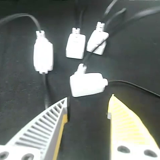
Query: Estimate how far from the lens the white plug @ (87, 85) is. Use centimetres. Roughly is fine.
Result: I'd estimate 22 cm.
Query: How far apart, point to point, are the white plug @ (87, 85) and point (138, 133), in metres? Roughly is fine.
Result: I get 0.14 m.
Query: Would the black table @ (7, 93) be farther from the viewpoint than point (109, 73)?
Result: nope
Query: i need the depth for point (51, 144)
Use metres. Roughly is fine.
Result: Point (51, 144) sits about 0.09 m away.
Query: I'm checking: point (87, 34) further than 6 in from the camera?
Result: yep
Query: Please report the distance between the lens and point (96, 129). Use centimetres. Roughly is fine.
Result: 21 cm.
